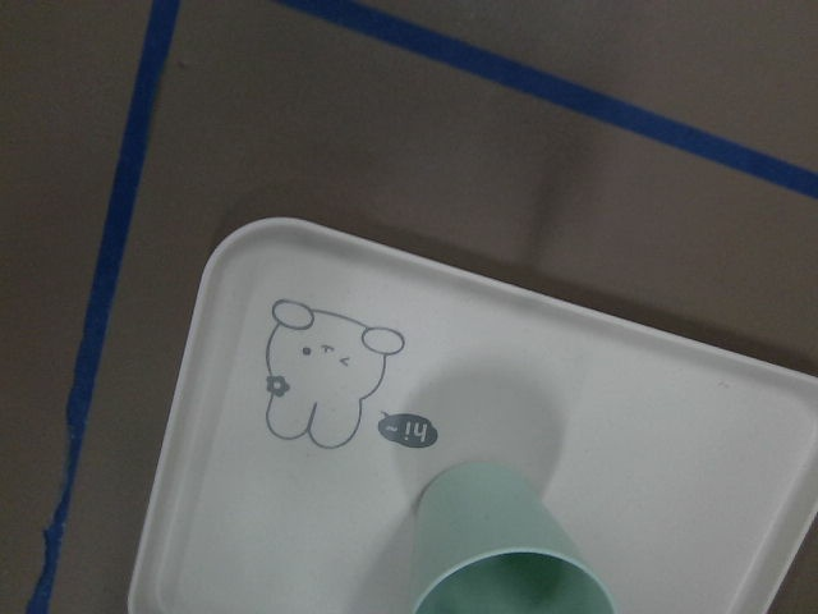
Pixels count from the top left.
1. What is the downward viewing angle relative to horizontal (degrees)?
76
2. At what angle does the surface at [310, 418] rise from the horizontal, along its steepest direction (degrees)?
1
